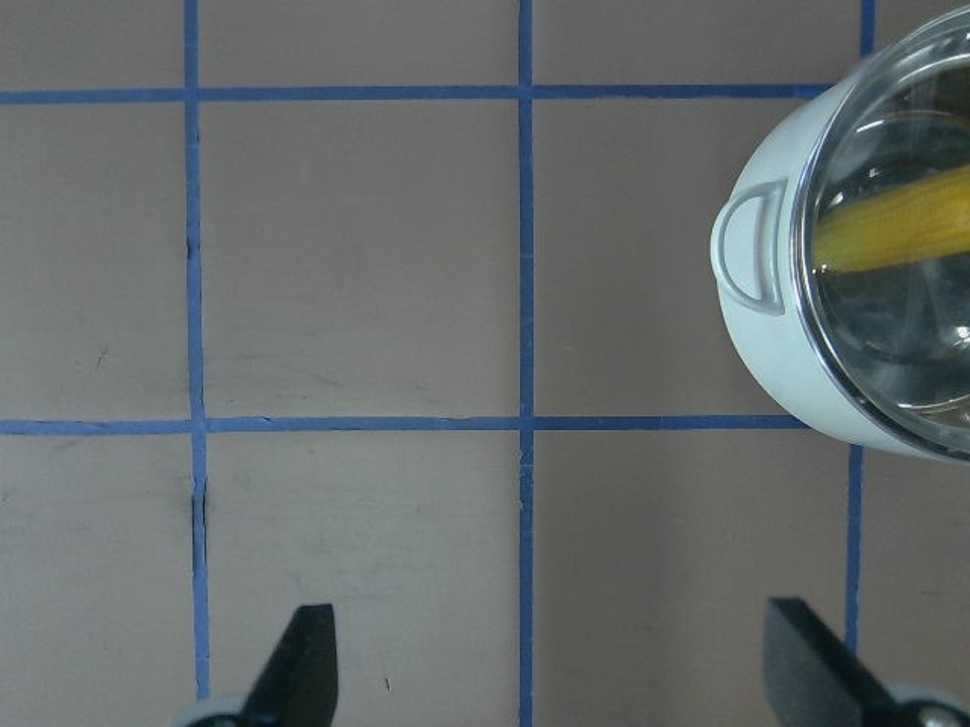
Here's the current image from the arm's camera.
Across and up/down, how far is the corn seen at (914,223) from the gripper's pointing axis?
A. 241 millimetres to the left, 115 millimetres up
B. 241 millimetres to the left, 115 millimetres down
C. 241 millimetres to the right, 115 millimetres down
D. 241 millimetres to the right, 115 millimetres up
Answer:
D.
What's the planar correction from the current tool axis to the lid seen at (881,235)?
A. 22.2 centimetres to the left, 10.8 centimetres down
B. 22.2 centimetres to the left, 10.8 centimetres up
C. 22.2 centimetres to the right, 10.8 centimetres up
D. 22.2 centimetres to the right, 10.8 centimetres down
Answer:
C.
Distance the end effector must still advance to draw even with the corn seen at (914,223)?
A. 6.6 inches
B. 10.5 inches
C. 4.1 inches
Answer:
B.
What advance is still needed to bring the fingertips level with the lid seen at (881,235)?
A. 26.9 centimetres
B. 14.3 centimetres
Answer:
A.
